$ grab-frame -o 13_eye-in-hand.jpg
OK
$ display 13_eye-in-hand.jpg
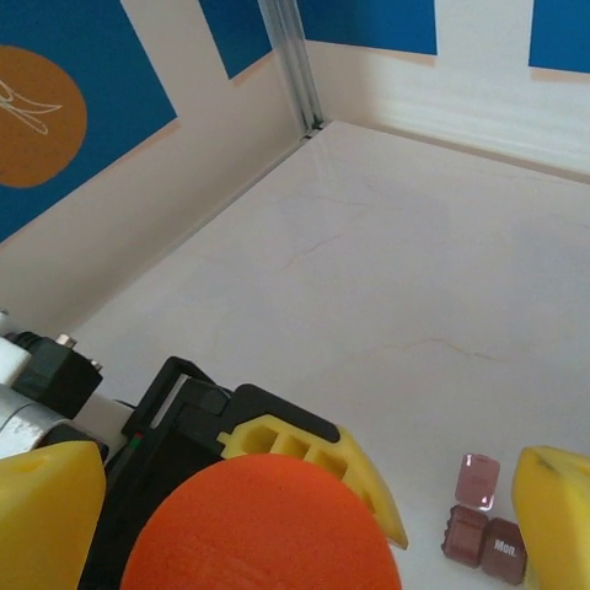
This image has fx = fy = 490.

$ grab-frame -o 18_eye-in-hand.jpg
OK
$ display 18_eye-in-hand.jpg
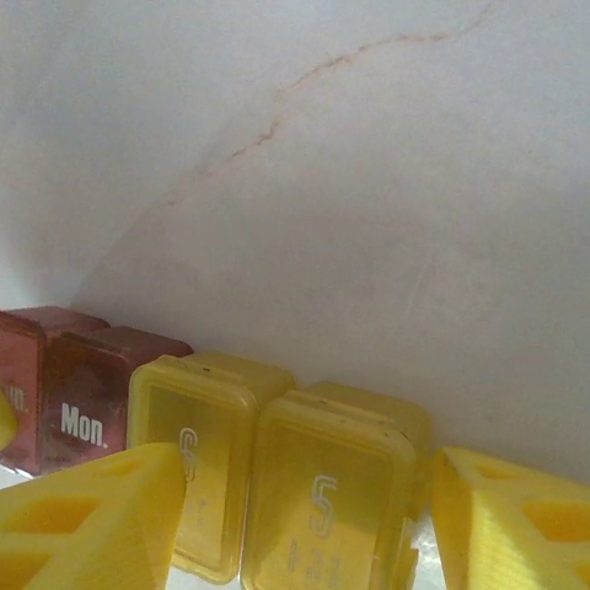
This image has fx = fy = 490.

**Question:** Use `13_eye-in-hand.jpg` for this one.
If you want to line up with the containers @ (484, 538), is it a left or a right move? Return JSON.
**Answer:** {"result": "right"}

